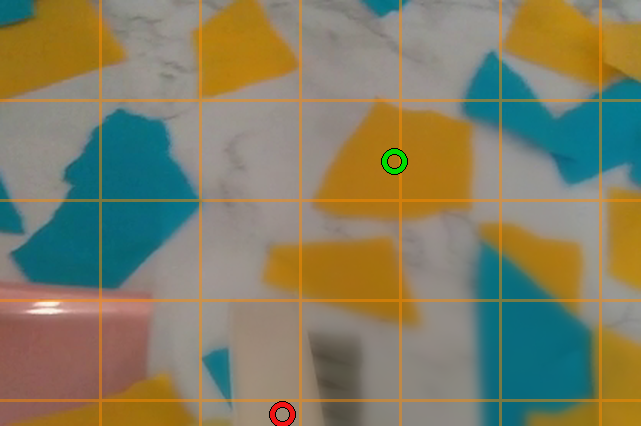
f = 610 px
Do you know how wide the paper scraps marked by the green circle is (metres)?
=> 0.065m
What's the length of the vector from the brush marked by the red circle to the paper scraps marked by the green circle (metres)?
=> 0.208m
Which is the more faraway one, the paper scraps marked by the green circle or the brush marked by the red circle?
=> the paper scraps
